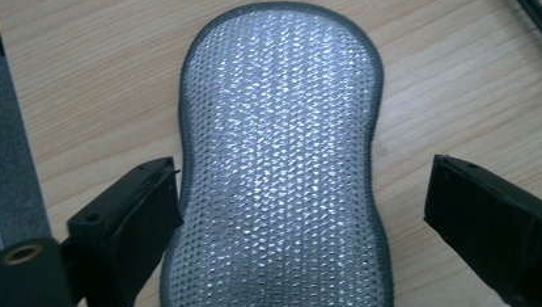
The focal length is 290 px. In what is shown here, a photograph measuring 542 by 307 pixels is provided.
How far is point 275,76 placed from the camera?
0.467ft

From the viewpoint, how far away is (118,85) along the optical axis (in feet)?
0.52

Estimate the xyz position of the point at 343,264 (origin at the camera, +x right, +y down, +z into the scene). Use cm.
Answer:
(3.1, 4.8, 12.2)

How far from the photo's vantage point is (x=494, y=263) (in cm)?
7.0

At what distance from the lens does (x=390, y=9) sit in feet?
0.51

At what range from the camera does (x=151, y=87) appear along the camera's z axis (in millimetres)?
156

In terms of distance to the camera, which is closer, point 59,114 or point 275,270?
point 275,270

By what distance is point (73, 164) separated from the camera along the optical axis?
5.90 inches

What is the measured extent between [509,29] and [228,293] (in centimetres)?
19.3

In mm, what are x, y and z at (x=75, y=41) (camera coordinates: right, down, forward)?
(-114, -65, 165)

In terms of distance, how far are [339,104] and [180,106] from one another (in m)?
0.08

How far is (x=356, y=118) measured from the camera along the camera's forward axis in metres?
0.14

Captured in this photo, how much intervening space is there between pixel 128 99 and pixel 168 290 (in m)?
0.10

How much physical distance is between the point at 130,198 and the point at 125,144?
0.10 metres

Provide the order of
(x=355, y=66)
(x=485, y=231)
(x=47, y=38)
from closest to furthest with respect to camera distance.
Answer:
(x=485, y=231), (x=355, y=66), (x=47, y=38)

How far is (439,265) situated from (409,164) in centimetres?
4.8

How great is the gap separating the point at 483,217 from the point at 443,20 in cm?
12.5

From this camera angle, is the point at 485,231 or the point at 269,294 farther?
the point at 269,294

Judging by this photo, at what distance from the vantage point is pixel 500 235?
0.222 feet

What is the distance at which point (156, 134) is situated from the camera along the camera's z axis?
15.0 centimetres

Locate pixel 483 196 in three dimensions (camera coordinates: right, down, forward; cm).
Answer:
(5.4, 1.1, 7.1)

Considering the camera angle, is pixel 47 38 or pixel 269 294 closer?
pixel 269 294

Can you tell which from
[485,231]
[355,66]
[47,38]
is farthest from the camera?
[47,38]
